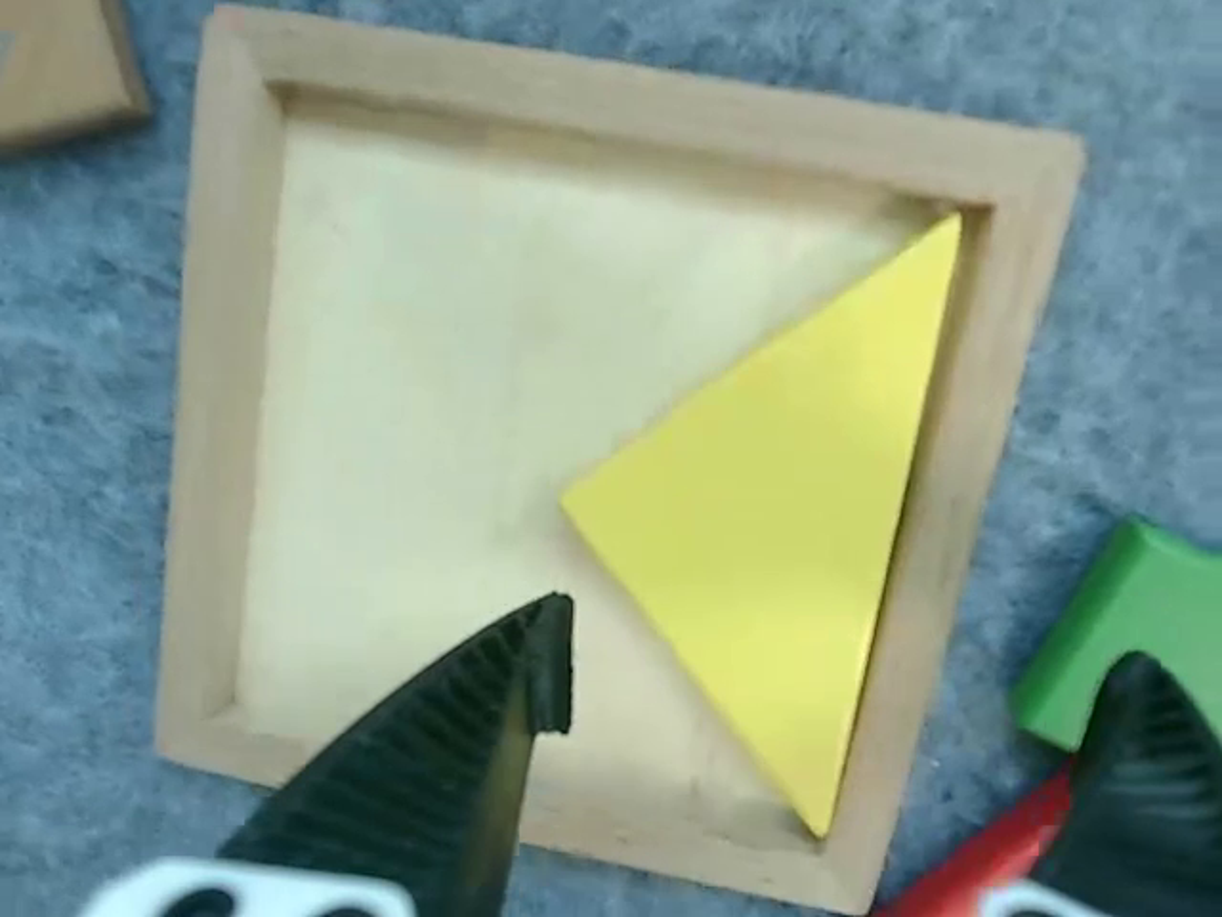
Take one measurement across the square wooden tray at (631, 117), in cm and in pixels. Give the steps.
Real size: about 12.3 cm
Edge pixels: (178, 400), (976, 526)
Size in pixels = sqrt((976 - 178)^2 + (526 - 400)^2) = 808 px
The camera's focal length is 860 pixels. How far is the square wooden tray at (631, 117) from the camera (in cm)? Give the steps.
Depth = focal length * real size / size in pixels = 860 * 12.3 / 808 = 13.1 cm
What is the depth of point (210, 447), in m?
0.137
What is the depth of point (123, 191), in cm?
13.9
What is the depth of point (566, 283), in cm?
13.0
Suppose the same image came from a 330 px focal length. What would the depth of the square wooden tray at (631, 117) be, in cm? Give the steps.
Depth = focal length * real size / size in pixels = 330 * 12.3 / 808 = 5.0 cm
